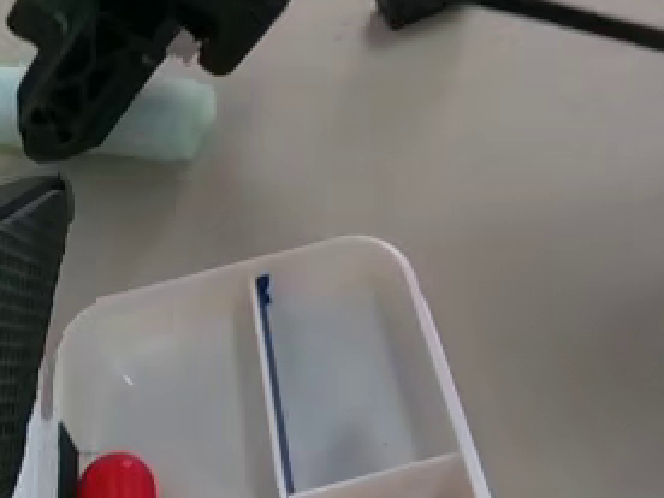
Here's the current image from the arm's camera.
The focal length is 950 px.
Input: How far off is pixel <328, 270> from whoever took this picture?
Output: About 244 millimetres
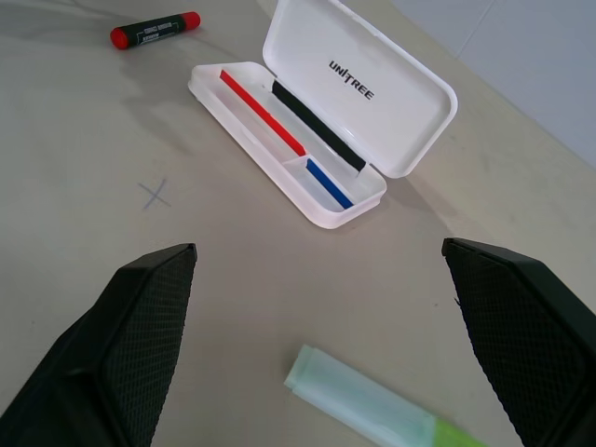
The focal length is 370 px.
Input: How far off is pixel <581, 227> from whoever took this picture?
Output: About 407 millimetres
